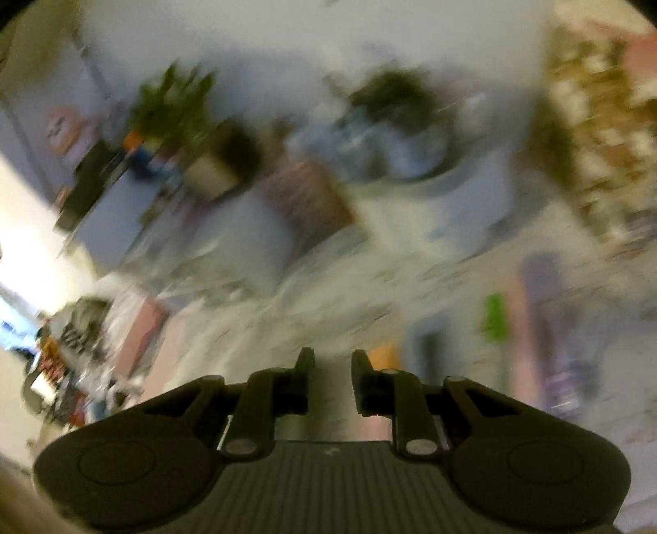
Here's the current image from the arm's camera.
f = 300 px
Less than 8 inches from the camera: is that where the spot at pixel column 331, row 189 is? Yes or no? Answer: No
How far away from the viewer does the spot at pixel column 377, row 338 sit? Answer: About 9.8 inches
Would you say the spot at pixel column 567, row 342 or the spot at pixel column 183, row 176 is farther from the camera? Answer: The spot at pixel column 183, row 176
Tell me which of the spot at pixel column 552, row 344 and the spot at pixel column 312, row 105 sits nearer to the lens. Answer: The spot at pixel column 552, row 344
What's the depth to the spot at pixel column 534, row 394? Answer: About 6.1 inches
